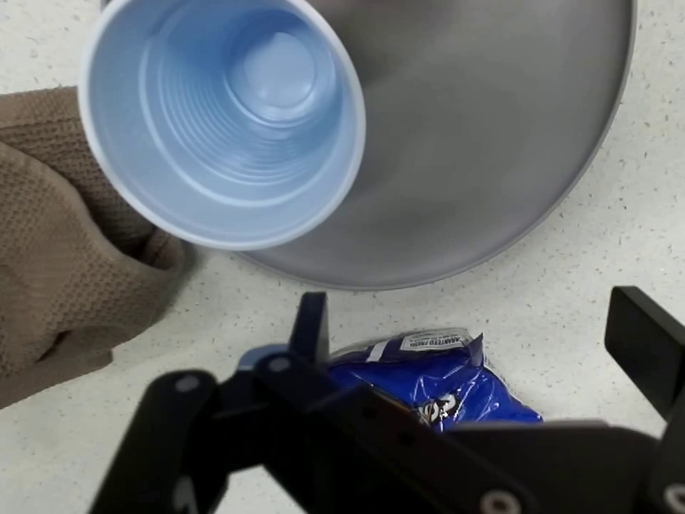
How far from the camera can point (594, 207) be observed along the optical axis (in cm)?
31.5

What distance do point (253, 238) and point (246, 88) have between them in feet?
0.39

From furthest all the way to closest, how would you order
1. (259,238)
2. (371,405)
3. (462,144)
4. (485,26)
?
(462,144), (485,26), (259,238), (371,405)

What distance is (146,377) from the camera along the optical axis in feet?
1.25

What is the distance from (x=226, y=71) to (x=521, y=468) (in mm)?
249

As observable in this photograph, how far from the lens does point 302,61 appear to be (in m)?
0.28

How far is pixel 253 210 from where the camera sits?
0.694 ft

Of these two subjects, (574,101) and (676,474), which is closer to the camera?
(676,474)

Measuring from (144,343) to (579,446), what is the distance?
331 mm

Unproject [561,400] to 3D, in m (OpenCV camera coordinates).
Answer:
(0.165, 0.108, 0.387)

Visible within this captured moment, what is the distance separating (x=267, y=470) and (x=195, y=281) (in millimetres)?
242

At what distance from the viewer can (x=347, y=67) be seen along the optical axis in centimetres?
16.1

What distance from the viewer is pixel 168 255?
31.4 cm

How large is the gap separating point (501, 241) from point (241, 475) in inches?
11.08

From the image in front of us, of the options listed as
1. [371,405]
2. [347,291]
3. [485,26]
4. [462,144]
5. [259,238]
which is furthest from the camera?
[347,291]

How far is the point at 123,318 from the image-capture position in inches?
12.11

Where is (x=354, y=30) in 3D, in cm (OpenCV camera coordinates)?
(0.6, -11.6, 26.8)

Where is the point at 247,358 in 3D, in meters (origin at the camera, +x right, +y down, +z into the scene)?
(-0.066, 0.071, 0.370)

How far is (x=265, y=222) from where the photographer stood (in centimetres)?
20.5

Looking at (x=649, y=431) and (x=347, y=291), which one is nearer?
(x=347, y=291)

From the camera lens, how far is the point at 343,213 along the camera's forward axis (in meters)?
0.32

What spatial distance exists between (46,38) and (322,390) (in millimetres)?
264

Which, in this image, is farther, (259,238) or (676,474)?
(259,238)
